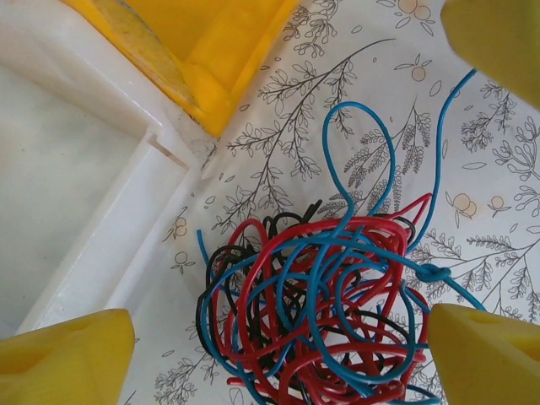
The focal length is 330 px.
Query: Suppose the image were accidentally flipped left-to-right. On which side of centre would the white plastic bin near (99, 168) then be, right or left?
A: left
B: right
Result: B
Query: Is less or more of the white plastic bin near (99, 168) found on the photo's left half than on its right half?
A: less
B: more
Result: B
